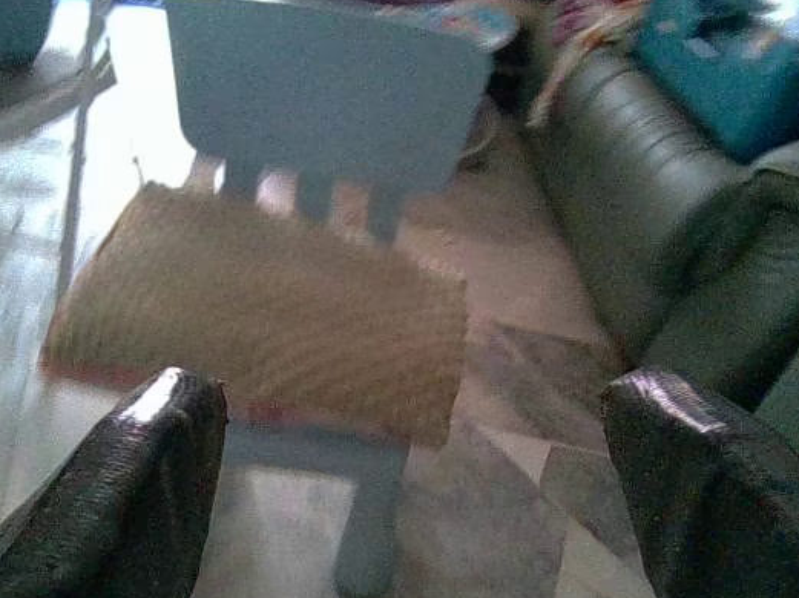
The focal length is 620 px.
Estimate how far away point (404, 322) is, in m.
0.656
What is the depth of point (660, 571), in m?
0.086
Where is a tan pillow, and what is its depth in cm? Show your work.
Location: (263, 316)
Opposite edges: (80, 272), (461, 362)
Apparent size = sqrt((461 - 80)^2 + (362 - 272)^2) = 391 px
Physical size: about 41.2 cm
Depth = focal length * physical size / apparent size = 620 * 41.2 / 391 = 65.3 cm
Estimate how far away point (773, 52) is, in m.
0.928
